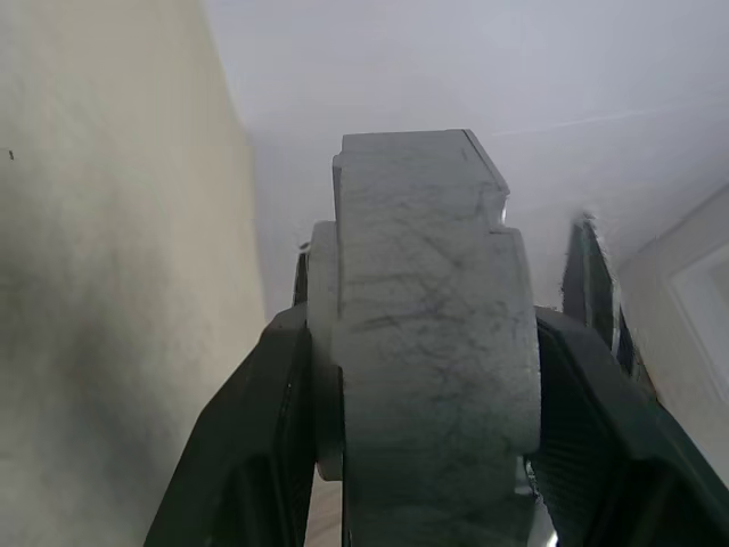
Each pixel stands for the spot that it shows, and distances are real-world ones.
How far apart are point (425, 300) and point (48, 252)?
13.4cm

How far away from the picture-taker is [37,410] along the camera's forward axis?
0.12 meters

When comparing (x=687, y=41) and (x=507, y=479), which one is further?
(x=687, y=41)

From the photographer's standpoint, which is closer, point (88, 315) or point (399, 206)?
point (399, 206)

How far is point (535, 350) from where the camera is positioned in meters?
0.07

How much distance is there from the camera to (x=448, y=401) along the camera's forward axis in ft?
0.21

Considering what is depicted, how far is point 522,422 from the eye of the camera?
6.5cm

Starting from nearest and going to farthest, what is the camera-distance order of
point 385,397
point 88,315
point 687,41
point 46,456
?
point 385,397
point 46,456
point 88,315
point 687,41

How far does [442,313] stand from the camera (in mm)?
69

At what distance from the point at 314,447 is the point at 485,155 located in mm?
68

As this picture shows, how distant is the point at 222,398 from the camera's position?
6.7 centimetres

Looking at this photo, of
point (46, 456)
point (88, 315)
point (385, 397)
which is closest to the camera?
point (385, 397)

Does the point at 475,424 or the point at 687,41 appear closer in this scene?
the point at 475,424

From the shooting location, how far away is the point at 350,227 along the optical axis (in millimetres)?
80

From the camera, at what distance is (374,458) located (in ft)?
0.21

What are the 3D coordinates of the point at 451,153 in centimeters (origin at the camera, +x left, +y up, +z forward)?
(-1.9, 2.6, 9.6)

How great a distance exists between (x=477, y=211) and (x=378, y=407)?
0.04 m

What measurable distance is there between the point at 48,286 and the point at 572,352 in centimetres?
14.9

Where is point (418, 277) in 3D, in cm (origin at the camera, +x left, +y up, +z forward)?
(-0.9, 0.0, 7.2)

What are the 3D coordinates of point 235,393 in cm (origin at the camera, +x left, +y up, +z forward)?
(1.9, -1.8, 6.7)

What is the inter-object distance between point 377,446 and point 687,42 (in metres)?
1.05

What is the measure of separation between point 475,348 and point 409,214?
0.03 metres

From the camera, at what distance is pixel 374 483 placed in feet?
0.22
